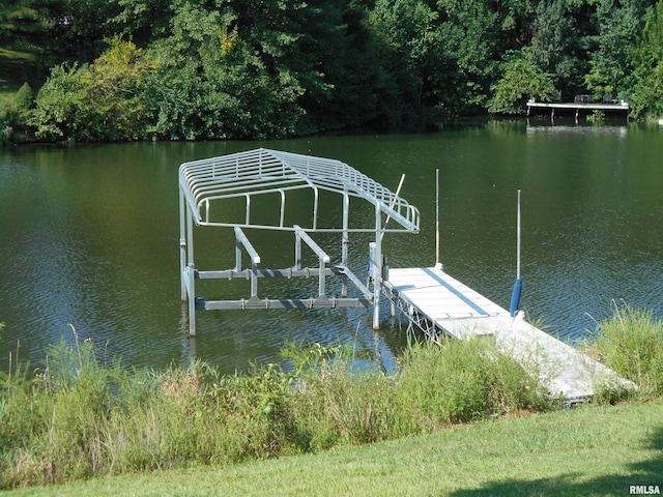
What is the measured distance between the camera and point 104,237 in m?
18.1

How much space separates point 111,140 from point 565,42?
26.5m

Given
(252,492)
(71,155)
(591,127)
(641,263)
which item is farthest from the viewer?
(591,127)

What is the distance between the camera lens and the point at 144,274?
50.3 feet

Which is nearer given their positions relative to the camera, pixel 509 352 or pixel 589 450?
pixel 589 450

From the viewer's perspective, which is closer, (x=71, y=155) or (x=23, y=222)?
(x=23, y=222)

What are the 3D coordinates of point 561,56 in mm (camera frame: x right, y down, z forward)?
(12422, -10357, 49625)

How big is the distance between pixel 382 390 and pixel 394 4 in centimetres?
4209

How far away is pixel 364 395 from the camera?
25.6ft

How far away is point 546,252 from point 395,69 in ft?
98.2

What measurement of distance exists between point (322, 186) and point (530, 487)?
748 cm

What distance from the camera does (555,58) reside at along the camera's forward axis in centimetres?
4947

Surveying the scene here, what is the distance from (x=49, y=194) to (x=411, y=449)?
58.0ft

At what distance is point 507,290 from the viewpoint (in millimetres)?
14328

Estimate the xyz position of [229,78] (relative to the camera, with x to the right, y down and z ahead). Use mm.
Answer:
(-3896, -6506, 35156)

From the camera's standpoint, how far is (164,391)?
7.62 m

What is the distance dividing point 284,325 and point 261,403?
5.54 m

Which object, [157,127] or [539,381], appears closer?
[539,381]

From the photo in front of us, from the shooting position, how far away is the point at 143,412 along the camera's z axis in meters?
7.45

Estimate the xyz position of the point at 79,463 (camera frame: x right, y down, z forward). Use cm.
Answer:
(-187, 160, 684)

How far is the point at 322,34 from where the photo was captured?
38594 millimetres

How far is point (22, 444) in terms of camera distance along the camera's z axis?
22.9 feet

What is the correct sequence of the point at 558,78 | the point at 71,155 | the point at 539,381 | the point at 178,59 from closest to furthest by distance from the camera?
the point at 539,381 < the point at 71,155 < the point at 178,59 < the point at 558,78
